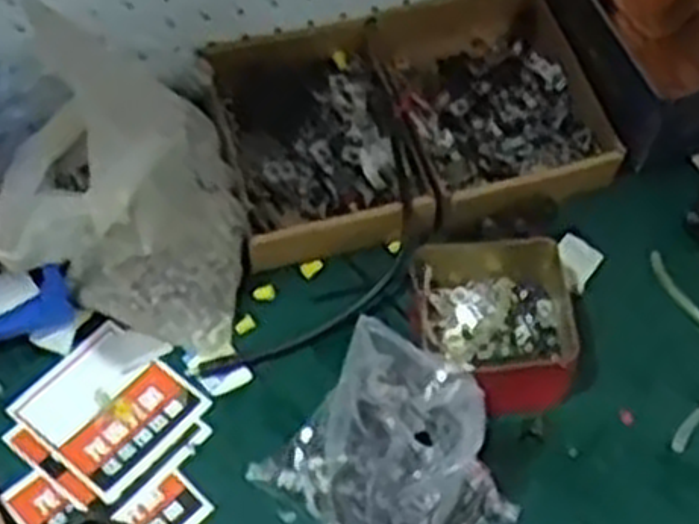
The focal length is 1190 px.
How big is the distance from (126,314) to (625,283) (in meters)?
0.339

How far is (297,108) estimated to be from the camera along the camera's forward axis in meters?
0.881

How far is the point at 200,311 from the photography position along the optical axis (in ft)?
2.575

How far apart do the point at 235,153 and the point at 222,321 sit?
0.123 meters

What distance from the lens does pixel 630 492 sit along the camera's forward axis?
718 mm

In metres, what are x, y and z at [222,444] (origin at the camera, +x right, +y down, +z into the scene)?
(-0.080, 0.115, 0.753)

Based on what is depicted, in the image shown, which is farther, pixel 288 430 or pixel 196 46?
pixel 196 46

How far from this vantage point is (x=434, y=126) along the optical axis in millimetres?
876

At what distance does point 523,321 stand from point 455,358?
0.053m

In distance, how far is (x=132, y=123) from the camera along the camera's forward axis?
615 millimetres

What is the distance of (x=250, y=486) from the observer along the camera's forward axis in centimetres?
73.7

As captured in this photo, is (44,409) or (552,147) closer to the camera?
(44,409)

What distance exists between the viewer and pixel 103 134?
600mm

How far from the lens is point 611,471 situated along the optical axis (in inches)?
28.60

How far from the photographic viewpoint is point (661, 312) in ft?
2.634

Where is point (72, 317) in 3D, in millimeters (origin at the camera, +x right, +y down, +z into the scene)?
(-181, 36, 789)

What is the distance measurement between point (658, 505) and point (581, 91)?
320 millimetres

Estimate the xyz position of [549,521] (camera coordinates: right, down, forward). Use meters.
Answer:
(0.121, 0.158, 0.717)

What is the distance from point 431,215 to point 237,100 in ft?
0.548

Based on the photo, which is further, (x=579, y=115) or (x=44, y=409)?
(x=579, y=115)

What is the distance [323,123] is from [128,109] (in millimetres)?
274
